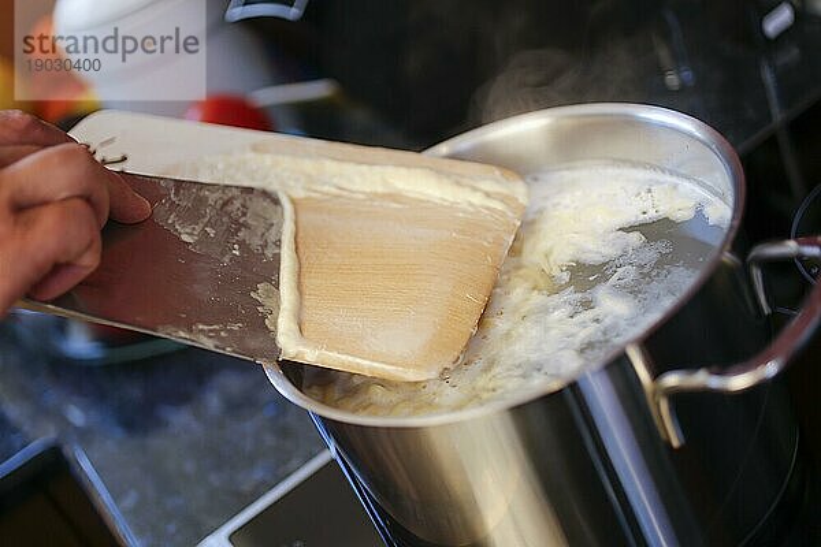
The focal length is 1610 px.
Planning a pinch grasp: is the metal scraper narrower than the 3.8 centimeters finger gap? No
